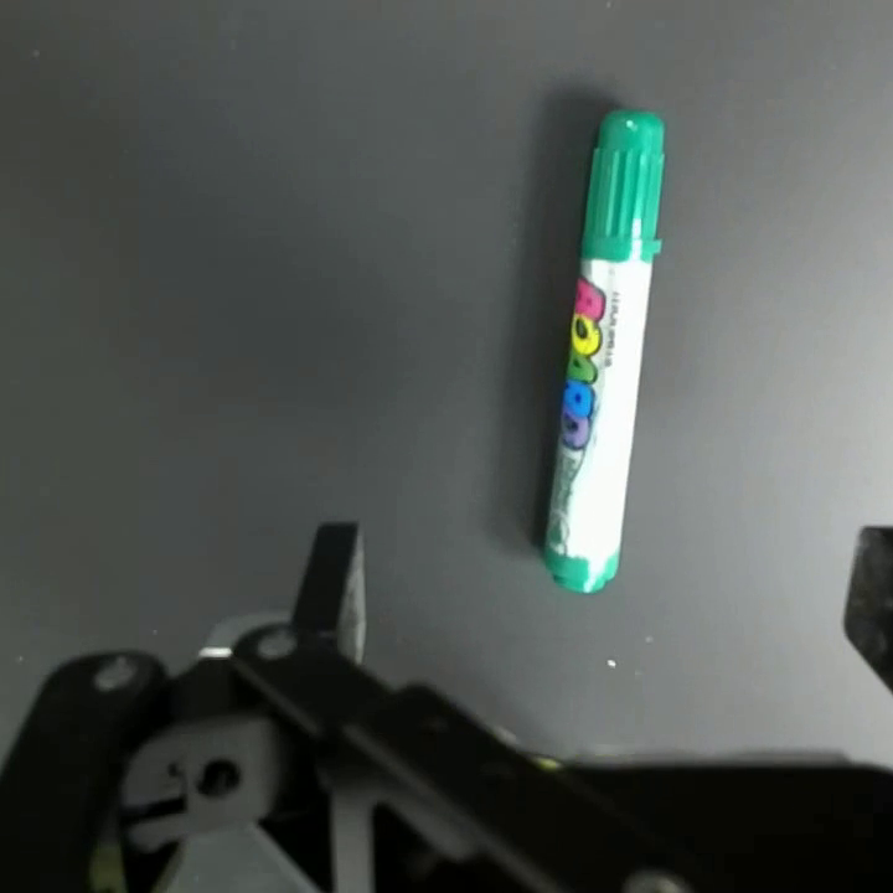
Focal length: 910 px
Lengthwise, the slim white plastic marker near <604, 361> comes in at around twelve centimetres.
Measured across, the slim white plastic marker near <604, 361> comes to two centimetres.
The camera sees the slim white plastic marker near <604, 361> at a depth of twenty-two centimetres.
